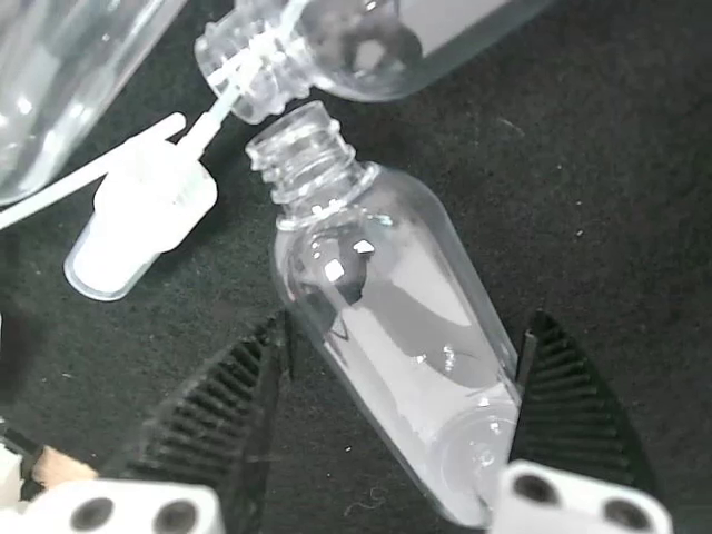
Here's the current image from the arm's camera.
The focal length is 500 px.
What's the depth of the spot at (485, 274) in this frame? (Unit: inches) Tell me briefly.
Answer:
Roughly 5.4 inches from the viewpoint.
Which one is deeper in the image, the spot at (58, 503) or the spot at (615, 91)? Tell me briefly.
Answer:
The spot at (615, 91) is more distant.
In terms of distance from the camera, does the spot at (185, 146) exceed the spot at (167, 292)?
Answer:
Nope.
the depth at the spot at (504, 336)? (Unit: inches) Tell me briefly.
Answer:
5.5 inches or so.
